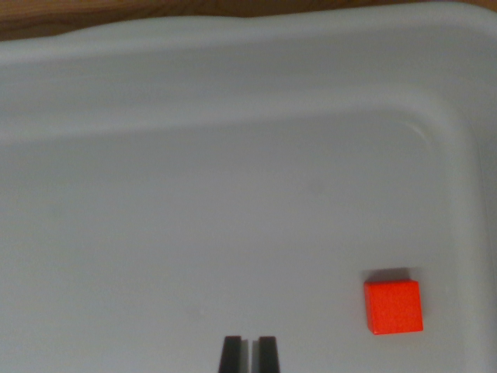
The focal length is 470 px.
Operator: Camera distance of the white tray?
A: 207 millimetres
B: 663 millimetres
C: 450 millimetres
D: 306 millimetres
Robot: C
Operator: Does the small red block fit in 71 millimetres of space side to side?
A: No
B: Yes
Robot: B
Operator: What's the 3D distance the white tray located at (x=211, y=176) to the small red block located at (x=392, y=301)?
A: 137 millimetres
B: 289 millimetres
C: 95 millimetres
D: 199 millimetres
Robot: D
